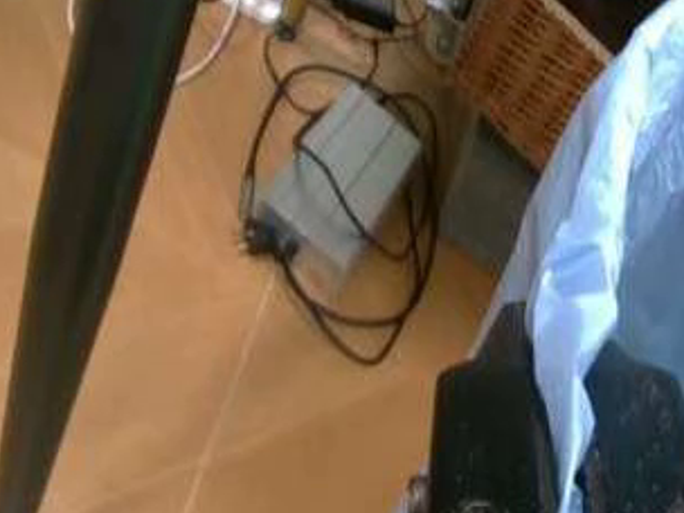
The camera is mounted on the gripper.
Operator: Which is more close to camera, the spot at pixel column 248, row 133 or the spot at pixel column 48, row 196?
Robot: Between the spot at pixel column 248, row 133 and the spot at pixel column 48, row 196, the one more in the foreground is the spot at pixel column 48, row 196.
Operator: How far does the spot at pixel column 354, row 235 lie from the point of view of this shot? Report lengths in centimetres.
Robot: The distance from the camera to the spot at pixel column 354, row 235 is 103.7 centimeters.
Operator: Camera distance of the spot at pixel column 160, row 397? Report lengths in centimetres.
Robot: The spot at pixel column 160, row 397 lies at roughly 88.3 centimeters from the camera.
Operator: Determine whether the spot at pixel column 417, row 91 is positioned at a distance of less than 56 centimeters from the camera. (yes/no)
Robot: no
